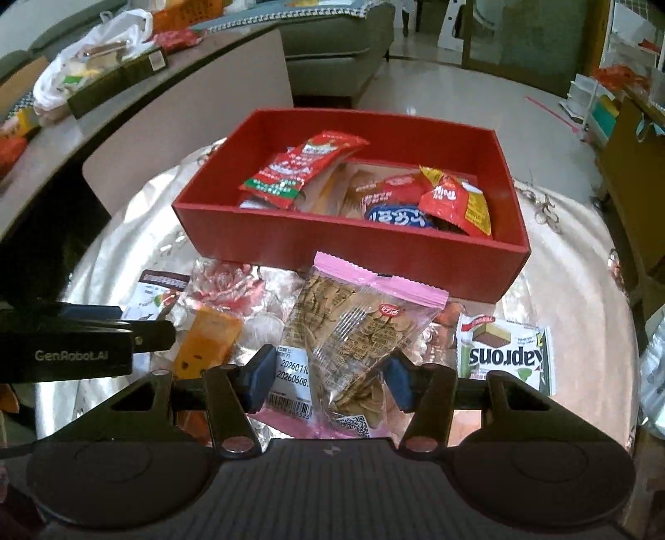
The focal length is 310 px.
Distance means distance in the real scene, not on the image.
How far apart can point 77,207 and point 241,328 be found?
0.303 metres

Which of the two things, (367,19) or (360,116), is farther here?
(367,19)

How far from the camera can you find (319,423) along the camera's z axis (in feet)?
0.386

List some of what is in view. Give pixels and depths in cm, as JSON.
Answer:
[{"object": "seed bag", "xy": [358, 328], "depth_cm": 13.3}]

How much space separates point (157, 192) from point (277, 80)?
476mm

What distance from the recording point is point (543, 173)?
0.755 meters

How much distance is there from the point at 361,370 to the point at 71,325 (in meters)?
0.117

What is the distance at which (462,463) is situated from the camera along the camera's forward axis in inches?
1.88

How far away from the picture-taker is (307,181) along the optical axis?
0.799 feet

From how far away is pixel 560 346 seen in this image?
0.209 m

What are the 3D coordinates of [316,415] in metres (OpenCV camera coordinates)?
(-0.006, 0.054, 0.119)

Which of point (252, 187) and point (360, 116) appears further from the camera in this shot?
point (360, 116)

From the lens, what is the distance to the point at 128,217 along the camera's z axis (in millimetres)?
338

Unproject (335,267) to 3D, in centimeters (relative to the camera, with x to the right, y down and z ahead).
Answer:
(0.2, -0.7, 15.8)

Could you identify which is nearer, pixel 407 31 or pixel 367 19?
pixel 367 19

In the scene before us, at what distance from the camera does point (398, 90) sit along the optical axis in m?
1.097

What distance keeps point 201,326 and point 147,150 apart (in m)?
0.305

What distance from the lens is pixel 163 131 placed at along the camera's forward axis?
0.380m
